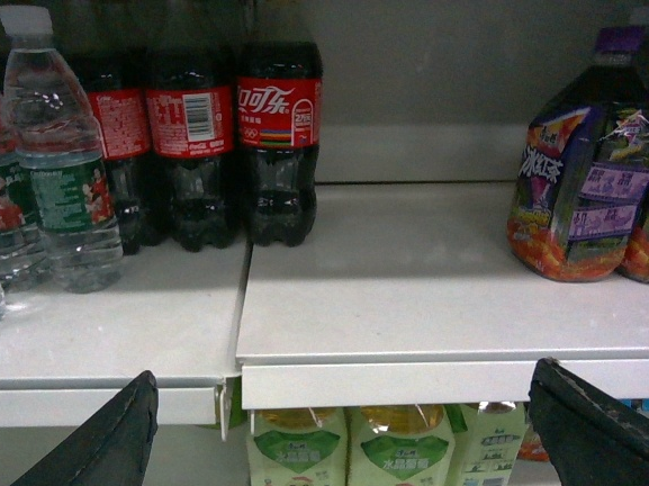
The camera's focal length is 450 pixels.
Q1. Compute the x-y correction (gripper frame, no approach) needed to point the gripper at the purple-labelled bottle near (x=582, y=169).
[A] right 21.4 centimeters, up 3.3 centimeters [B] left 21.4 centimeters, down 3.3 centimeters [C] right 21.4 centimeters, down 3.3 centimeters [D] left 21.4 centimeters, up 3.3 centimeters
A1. C

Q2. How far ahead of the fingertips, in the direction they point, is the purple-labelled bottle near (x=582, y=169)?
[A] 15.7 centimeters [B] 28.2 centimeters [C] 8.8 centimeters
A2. B

